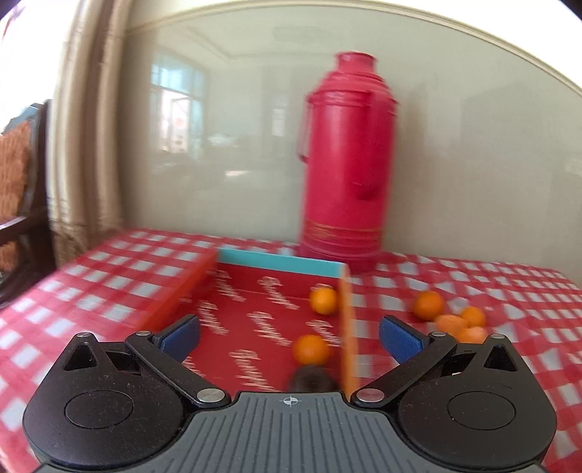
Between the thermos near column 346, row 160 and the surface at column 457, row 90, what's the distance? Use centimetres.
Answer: About 34.9cm.
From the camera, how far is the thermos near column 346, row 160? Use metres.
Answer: About 0.365m.
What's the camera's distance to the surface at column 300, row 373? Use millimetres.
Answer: About 199mm.
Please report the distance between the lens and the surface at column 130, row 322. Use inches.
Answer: About 10.6in.
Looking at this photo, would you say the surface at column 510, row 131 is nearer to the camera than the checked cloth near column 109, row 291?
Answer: Nope.
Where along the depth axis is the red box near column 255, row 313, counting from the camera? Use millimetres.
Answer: About 314mm.
